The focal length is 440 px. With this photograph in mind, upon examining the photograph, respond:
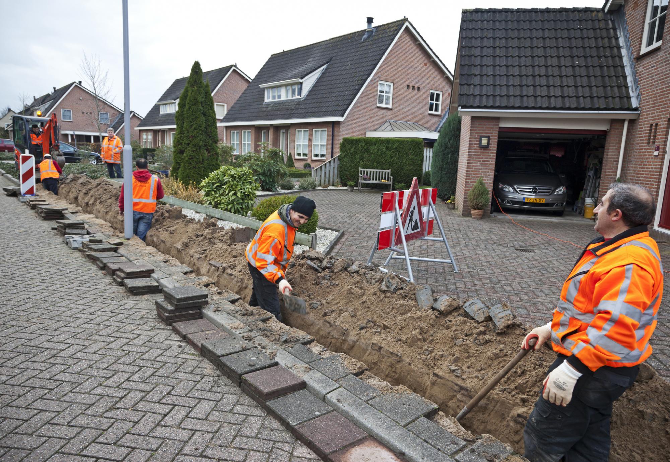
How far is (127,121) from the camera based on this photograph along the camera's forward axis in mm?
8617

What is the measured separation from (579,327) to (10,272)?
7357 mm

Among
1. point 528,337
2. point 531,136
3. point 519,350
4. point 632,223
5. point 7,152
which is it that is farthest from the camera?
point 7,152

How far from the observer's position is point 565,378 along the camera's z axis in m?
2.30

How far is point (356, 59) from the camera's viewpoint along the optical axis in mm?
25891

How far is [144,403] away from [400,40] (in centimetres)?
2626

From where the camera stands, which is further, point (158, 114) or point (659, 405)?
point (158, 114)

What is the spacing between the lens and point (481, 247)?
945 centimetres

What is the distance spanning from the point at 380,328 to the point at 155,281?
11.0 ft

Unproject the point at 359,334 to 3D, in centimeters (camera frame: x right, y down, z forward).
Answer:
(23, 100, 426)

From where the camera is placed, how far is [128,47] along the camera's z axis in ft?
26.8

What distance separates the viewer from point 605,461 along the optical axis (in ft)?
8.13

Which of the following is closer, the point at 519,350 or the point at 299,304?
the point at 519,350

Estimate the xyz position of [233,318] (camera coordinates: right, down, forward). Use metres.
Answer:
(-1.09, 0.94, 4.76)

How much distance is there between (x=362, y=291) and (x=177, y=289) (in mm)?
2107

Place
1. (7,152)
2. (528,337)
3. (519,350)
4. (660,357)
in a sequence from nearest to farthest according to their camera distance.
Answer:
(528,337) → (519,350) → (660,357) → (7,152)

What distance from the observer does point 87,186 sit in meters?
13.6

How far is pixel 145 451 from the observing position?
109 inches

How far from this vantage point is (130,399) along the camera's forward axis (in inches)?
131

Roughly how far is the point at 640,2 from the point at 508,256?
9369 millimetres

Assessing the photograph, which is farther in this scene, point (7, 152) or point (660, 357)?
point (7, 152)

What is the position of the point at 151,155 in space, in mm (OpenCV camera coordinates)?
(-15228, -6260, 36625)

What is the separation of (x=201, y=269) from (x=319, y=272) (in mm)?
2336
